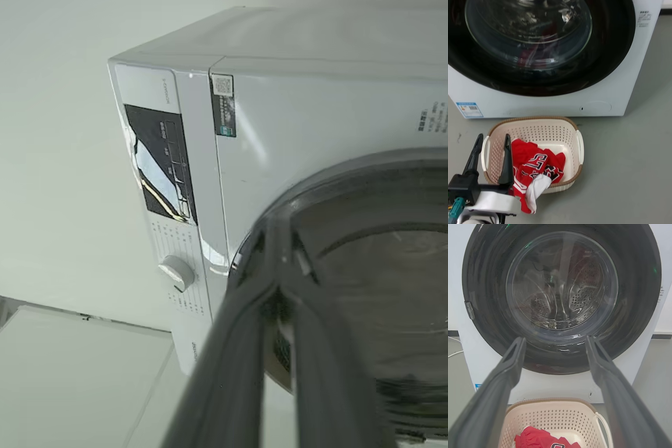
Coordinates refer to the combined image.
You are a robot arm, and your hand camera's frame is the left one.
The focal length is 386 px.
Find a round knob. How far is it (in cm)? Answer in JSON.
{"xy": [176, 272], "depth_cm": 54.0}
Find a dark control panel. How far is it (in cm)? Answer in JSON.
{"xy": [163, 163], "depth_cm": 45.5}
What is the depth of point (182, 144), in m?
0.429
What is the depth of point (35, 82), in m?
1.096
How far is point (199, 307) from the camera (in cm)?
59.1
